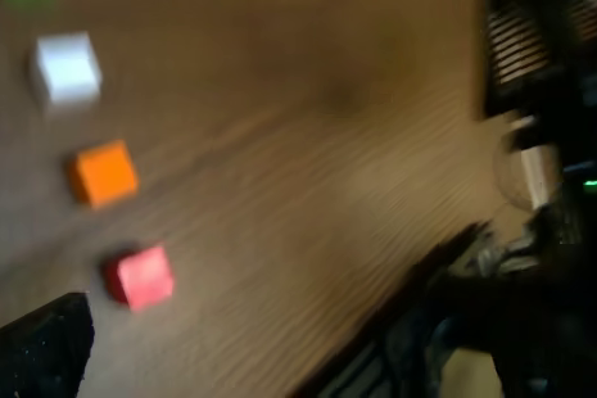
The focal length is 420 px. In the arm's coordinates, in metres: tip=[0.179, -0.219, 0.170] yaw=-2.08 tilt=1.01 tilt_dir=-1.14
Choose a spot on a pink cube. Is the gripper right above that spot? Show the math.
Pink cube: pixel (143, 275)
Going straight down, the gripper lands at: (81, 296)
Error right in the image: about 0.024 m
Error up in the image: about 0.012 m
Image right, in the arm's axes = (cos(yaw), sin(yaw)) = (cos(-2.08), sin(-2.08)) = (-0.487, -0.873)
Image up, in the arm's axes = (-sin(yaw), cos(yaw)) = (0.873, -0.487)
Move = error right * image right + error up * image up = 0.024 * (-0.487, -0.873) + 0.012 * (0.873, -0.487) = (-0.001, -0.027) m
Target = tip + move = (0.179, -0.219) + (-0.001, -0.027) = (0.178, -0.246) m
Length of the move = sqrt((-0.001)^2 + (-0.027)^2) = 0.027 m
Lined up (within 0.02 m)? 0.027 >= 0.02, so no
